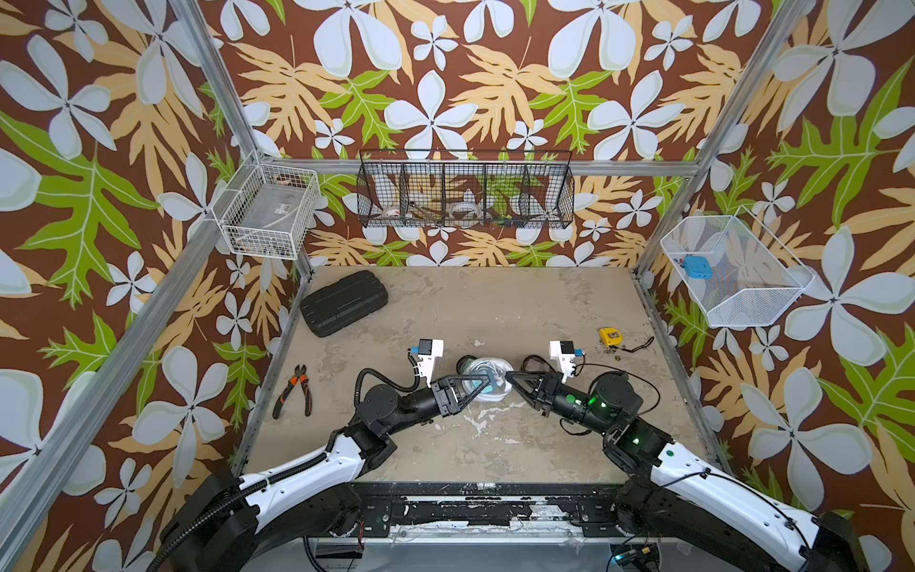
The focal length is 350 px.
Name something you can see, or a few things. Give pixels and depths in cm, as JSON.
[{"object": "black hard plastic case", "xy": [323, 311], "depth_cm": 104.3}, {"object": "orange black pliers", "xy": [299, 371], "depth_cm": 97.6}, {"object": "yellow tape measure", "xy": [611, 336], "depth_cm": 103.9}, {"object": "black wire basket", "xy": [517, 189], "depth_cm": 99.2}, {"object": "black base rail", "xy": [597, 510], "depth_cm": 76.6}, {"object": "aluminium frame post", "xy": [256, 151], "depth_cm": 90.4}]
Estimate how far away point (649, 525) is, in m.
0.634
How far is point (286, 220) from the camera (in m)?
0.853
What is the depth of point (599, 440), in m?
0.873
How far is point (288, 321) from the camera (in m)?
1.151
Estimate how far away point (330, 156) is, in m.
0.942
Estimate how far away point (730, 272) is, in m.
0.856
